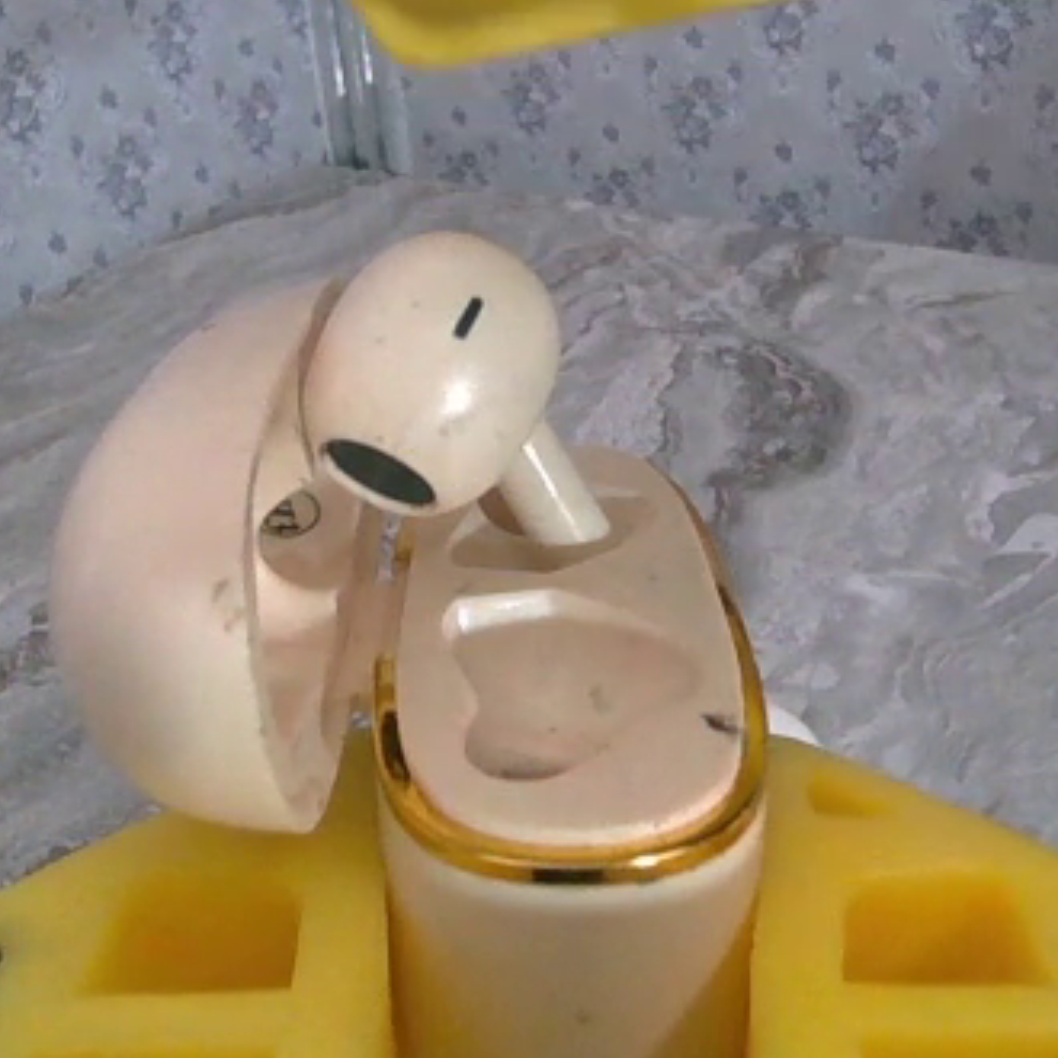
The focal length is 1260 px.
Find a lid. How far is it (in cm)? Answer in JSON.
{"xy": [216, 594], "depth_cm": 6.3}
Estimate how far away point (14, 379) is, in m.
0.583
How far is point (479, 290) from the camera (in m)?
0.076
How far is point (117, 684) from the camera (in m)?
0.065
